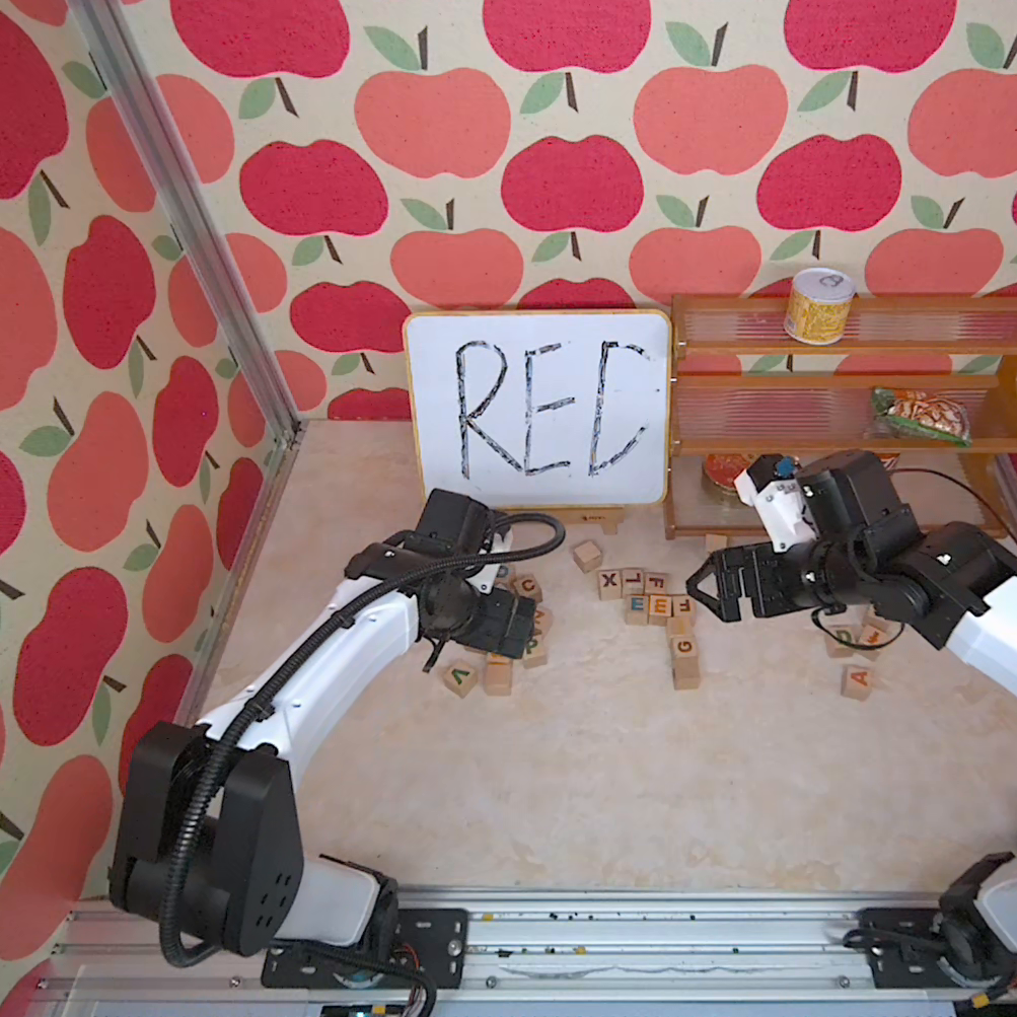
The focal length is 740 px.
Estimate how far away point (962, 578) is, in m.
0.516
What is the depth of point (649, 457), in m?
1.027
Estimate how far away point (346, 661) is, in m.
0.521
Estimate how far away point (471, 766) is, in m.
0.873
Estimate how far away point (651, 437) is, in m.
1.013
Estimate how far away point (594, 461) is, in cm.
102.9
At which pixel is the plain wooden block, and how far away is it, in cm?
(588, 558), 103.2 cm
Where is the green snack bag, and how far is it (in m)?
(926, 412), 0.955 m
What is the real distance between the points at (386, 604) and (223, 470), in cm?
64.1
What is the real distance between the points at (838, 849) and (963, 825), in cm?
15.0
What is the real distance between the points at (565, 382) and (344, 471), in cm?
41.7
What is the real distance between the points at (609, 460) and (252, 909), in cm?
69.8
